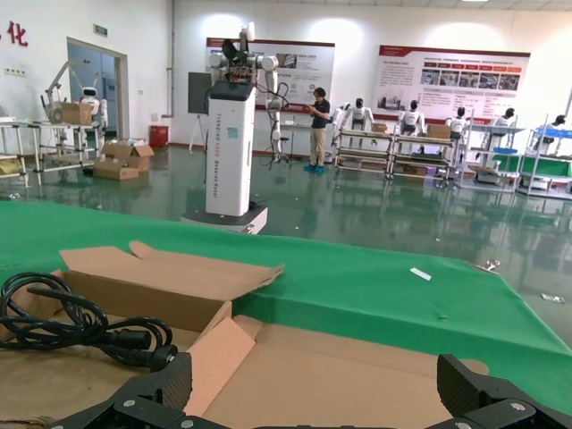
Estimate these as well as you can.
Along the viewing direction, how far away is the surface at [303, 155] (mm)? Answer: 6541mm.
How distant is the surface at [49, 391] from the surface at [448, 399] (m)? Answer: 0.373m.
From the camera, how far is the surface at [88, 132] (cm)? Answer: 514.0cm.
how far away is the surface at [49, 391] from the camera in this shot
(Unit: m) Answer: 0.340m.
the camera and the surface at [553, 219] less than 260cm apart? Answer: No.
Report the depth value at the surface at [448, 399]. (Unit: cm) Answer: 14.0cm.
